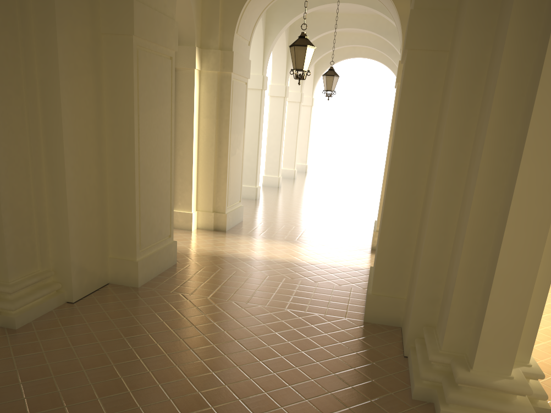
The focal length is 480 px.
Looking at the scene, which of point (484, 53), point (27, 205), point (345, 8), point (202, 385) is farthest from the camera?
point (345, 8)

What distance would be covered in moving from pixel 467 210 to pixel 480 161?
49 cm

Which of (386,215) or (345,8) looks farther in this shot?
(345,8)

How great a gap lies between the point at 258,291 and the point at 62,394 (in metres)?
3.77

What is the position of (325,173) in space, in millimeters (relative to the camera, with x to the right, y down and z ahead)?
(2902, -1849, 28417)

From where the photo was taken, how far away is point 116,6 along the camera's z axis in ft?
22.5

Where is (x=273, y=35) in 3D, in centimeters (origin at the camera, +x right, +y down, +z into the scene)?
(-6, -527, 1611)

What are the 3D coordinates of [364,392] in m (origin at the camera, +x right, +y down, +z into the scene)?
(0.94, 1.94, 4.82)

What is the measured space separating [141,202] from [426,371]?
190 inches

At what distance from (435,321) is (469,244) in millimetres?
1356

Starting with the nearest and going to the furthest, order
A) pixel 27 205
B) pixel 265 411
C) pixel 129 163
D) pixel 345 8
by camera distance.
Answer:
pixel 265 411
pixel 27 205
pixel 129 163
pixel 345 8

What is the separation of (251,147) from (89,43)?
33.3 feet

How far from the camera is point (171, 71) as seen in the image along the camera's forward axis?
27.0 feet

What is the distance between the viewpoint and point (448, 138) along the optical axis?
5.29 meters

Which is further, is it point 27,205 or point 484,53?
point 27,205

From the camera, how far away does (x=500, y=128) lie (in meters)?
4.47

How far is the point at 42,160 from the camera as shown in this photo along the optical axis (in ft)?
20.8

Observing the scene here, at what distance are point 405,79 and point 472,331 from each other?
3.19 m

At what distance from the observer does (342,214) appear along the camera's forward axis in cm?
1545

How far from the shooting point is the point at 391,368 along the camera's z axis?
539cm

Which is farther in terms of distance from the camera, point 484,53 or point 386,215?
point 386,215

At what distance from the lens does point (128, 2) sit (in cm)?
681

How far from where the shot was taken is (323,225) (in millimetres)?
13464
